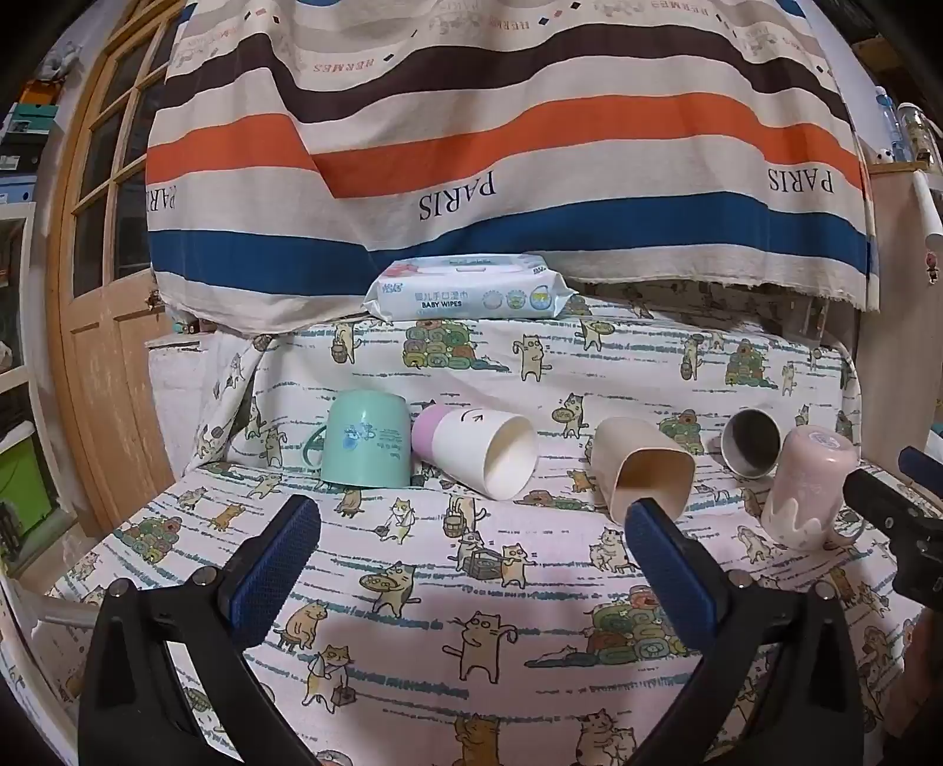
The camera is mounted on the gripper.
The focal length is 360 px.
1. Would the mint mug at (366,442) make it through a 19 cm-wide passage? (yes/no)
yes
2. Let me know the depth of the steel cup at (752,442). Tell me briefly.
35.0 cm or so.
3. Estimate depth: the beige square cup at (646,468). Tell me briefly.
I'd say 29.5 cm.
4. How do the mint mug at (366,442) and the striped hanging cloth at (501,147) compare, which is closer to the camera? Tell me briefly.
The mint mug is closer.
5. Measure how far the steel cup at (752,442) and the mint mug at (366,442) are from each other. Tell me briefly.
44.8 cm
